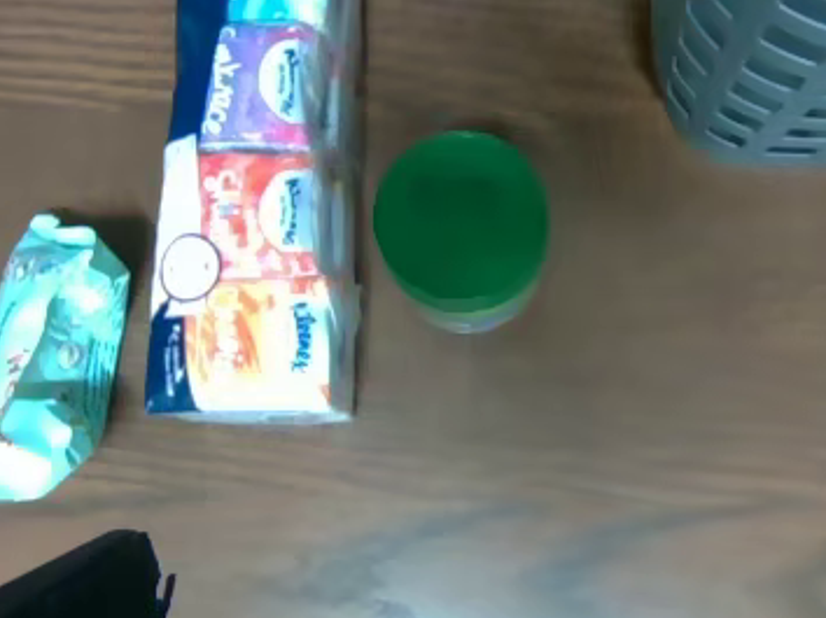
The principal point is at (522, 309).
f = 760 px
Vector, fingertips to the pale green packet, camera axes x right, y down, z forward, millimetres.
(-193, 7, 205)
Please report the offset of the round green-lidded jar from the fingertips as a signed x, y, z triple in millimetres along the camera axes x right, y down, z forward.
(-22, -72, 186)
